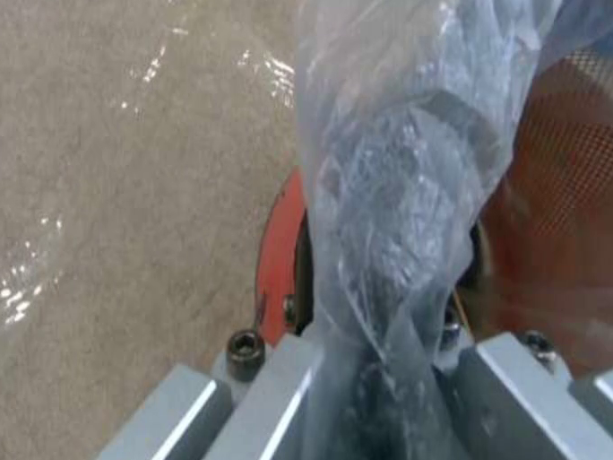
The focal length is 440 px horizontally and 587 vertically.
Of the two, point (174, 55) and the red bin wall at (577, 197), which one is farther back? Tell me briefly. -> Point (174, 55) is deeper.
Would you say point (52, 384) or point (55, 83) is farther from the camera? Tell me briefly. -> That's point (55, 83).
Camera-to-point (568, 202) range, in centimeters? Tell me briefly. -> The camera is 21.6 cm from point (568, 202).
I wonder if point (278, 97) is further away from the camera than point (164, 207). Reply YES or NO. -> YES
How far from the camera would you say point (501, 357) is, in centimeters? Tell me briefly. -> Somewhere near 8.4 cm.
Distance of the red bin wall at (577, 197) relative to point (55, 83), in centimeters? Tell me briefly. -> roughly 44.5 cm
